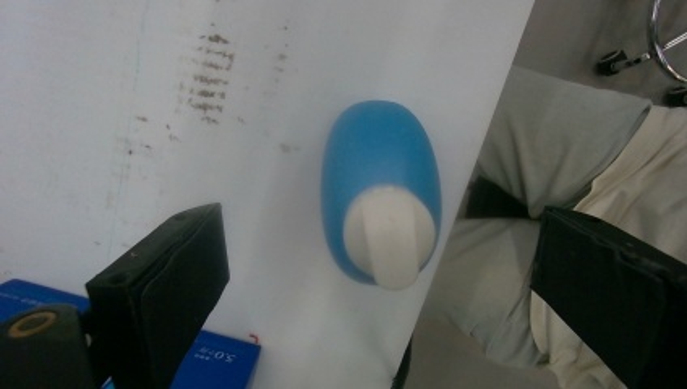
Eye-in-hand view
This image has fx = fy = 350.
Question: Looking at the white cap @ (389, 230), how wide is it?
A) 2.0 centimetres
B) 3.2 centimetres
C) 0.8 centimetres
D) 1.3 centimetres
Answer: B

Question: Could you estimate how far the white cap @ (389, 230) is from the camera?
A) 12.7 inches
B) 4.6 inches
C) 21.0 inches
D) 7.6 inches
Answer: B

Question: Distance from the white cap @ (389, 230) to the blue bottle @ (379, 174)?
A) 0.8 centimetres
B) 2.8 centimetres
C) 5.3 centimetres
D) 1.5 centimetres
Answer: B

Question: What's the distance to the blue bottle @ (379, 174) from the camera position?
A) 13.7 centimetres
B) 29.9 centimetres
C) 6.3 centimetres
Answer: A

